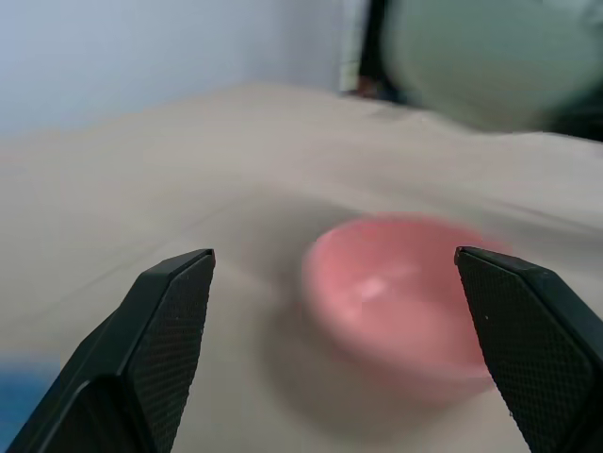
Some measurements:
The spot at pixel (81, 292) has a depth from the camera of 0.280m.
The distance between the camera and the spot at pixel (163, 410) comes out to 0.067m.
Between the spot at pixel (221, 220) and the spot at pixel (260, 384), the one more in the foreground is the spot at pixel (260, 384).
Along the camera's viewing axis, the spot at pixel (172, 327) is 0.071m out.
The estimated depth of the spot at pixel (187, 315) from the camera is 0.080m.
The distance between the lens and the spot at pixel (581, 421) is 0.061m.
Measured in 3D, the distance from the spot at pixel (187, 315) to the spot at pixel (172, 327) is 0.009m.
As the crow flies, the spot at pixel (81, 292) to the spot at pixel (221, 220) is 0.138m.
